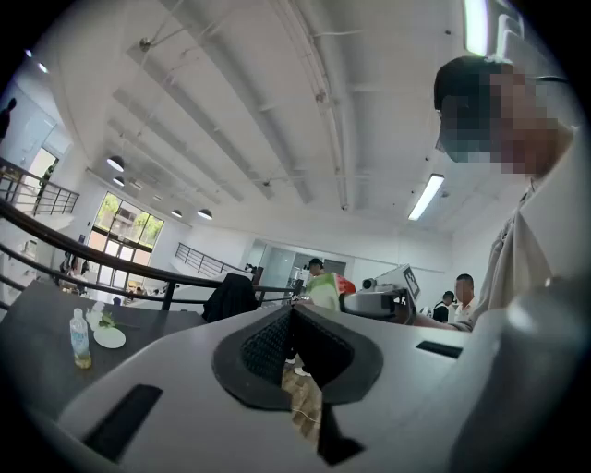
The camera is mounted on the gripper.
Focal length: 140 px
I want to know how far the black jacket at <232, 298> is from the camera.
Roughly 109.6 centimeters.
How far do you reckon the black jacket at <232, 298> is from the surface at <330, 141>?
Best guess: 244.0 centimeters.
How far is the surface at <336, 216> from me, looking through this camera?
Its depth is about 377.3 centimeters.
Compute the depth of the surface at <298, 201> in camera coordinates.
Roughly 441.6 centimeters.
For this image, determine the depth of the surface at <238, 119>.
Depth: 212.5 centimeters.
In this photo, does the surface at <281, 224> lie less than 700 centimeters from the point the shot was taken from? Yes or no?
yes
